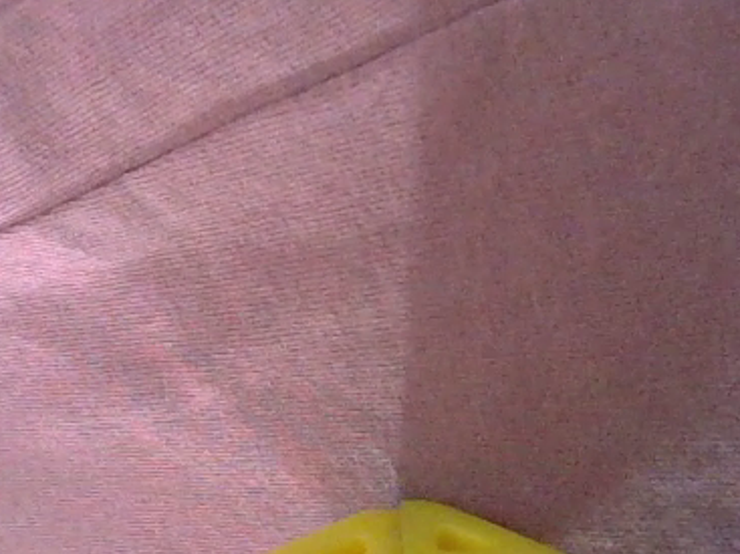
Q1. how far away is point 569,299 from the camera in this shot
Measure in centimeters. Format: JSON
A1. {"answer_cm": 7.8}

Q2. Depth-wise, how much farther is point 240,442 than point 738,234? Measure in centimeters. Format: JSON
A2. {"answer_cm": 3.4}

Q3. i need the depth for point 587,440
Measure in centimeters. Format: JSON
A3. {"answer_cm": 8.2}

